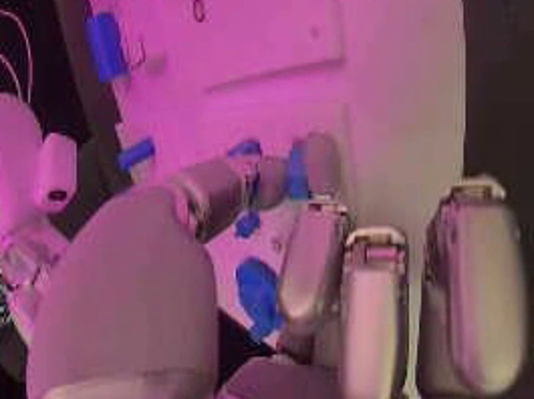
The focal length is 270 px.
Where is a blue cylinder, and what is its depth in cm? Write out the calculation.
Pixel: (103, 33)
Edge pixels: (99, 13), (113, 78)
Size in the image = sqrt((113 - 99)^2 + (78 - 13)^2) = 66 px
True size: about 6.0 cm
Depth = focal length * true size / size in the image = 270 * 6.0 / 66 = 24.5 cm
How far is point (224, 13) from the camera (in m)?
0.137
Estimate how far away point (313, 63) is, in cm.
11.5
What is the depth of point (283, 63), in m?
0.125
